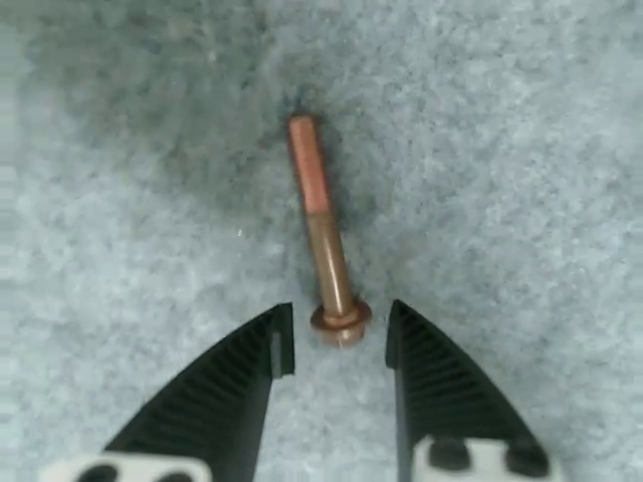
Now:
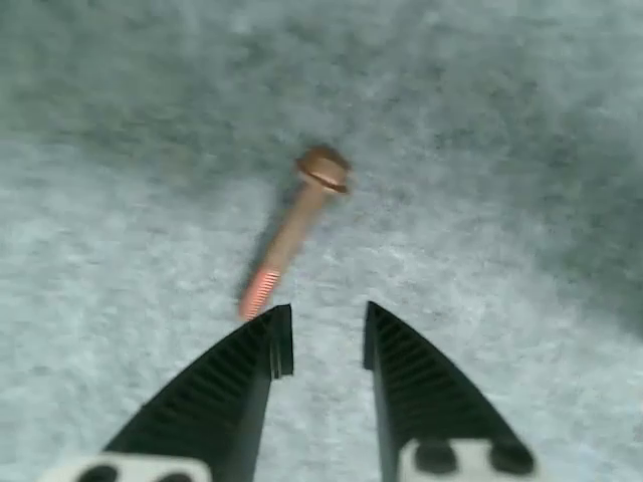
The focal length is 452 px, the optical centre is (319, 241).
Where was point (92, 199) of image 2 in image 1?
[42, 369]
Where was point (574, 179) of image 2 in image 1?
hidden
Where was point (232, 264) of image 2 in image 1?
hidden
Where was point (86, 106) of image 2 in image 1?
[62, 303]
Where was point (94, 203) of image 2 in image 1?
[43, 372]
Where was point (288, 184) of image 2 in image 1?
hidden
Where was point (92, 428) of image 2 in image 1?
out of view
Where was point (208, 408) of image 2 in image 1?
on the gripper
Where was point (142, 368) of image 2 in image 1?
out of view
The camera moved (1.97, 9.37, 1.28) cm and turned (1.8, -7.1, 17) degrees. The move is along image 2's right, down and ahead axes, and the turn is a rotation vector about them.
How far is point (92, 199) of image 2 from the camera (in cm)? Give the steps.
Match in image 1: (42, 369)
Lens distortion: small
Without the rotation = (42, 369) rotated by (-1.8, 7.1, -17) degrees = (158, 440)
Parallax in y = 440 - 199 = 241 px
Pixels from centre = 440 - 241 = 199 px
Depth = (focal length * move down - pixels from centre * move ahead) / parallax = (452 * 9.37 - 199 * 1.28) / 241 = (4235.24 - 254.72) / 241 = 3980.52 / 241 = 16.5 cm
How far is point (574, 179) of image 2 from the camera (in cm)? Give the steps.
Match in image 1: hidden, so can't triangulate
Depth by eye: about 17.2 cm
